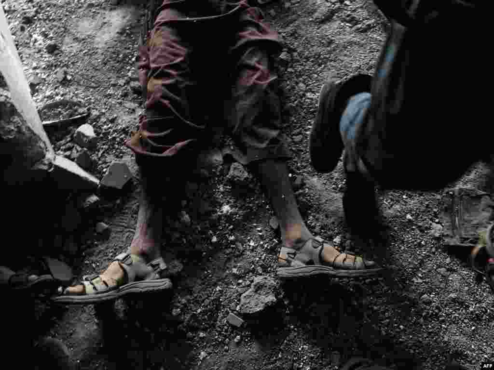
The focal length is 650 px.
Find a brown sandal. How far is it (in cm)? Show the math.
Location: (133, 281)
Edges: (51, 301), (167, 269)
Apparent size = sqrt((167 - 51)^2 + (301 - 269)^2) = 120 px
Actual size ≈ 26.6 cm
Distance = focal length * actual size / apparent size = 650 * 26.6 / 120 = 144.1 cm
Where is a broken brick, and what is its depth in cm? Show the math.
Location: (116, 176)
Edges: (103, 186), (127, 165)
Apparent size = sqrt((127 - 103)^2 + (186 - 165)^2) = 32 px
Actual size ≈ 7.7 cm
Distance = focal length * actual size / apparent size = 650 * 7.7 / 32 = 156.4 cm
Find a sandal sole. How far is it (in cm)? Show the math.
Location: (115, 292)
Edges: (52, 302), (171, 284)
Apparent size = sqrt((171 - 52)^2 + (302 - 284)^2) = 120 px
Actual size ≈ 26.5 cm
Distance = focal length * actual size / apparent size = 650 * 26.5 / 120 = 143.5 cm
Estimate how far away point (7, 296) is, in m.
1.480
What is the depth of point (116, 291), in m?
1.435
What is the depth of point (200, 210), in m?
1.588
